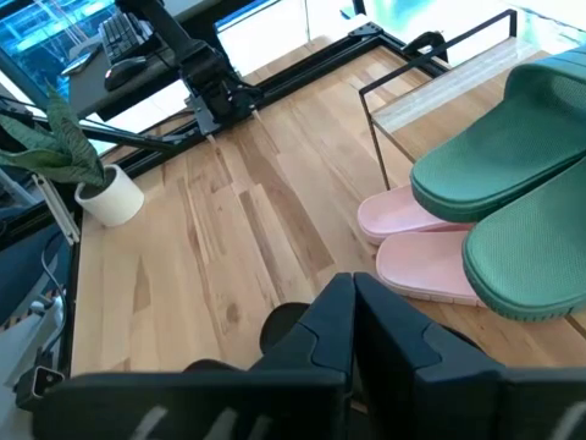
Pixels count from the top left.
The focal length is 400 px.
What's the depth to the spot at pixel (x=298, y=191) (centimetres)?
63.7 cm
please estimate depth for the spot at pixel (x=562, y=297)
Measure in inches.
8.3 in
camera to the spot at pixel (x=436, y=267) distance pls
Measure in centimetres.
44.9 cm
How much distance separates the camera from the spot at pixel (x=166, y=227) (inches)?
27.5 in
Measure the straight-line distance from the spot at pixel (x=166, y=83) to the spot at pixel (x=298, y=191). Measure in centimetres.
59.5 cm
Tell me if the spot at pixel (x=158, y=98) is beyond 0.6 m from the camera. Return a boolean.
True
